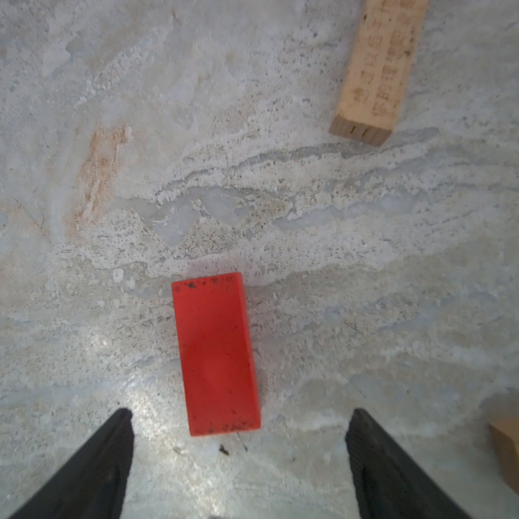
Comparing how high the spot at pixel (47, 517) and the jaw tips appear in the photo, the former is lower.
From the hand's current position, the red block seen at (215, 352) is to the left.
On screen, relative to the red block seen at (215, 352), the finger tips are lower.
